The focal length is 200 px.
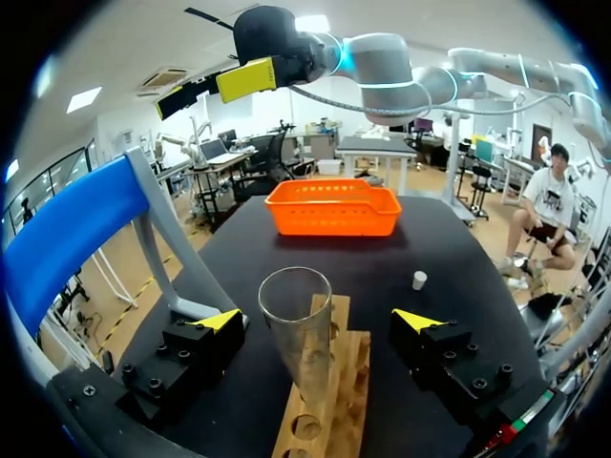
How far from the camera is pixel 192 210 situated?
2552 millimetres

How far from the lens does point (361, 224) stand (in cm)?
42.1

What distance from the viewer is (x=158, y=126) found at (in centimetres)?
325.9

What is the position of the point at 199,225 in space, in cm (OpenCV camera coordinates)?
(-150.0, -16.9, 231.5)

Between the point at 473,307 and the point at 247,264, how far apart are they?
427 mm

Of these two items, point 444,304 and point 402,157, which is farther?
point 402,157

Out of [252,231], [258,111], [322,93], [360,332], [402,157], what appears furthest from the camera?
[258,111]

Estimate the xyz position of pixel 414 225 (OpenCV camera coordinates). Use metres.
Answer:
(0.251, -0.033, 0.469)

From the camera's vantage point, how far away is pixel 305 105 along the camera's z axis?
13.921ft

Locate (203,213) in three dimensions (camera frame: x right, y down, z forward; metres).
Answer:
(-1.538, -0.352, 2.491)

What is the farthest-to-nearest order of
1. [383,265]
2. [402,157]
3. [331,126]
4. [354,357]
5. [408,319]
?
[331,126]
[402,157]
[383,265]
[354,357]
[408,319]

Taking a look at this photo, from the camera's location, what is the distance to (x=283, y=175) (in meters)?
1.75

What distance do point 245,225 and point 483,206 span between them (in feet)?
10.70

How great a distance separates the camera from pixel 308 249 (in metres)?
0.42

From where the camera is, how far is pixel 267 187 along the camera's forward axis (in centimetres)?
165.4

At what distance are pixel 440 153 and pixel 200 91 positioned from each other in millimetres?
5173

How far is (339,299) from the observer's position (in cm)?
20.1

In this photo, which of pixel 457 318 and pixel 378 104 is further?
pixel 378 104

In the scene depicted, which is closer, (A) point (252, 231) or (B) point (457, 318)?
(B) point (457, 318)

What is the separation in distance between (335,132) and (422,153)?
2170 millimetres

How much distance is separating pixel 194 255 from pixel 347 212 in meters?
0.29

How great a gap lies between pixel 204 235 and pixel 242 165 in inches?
49.16

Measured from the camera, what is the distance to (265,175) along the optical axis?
150.9 cm
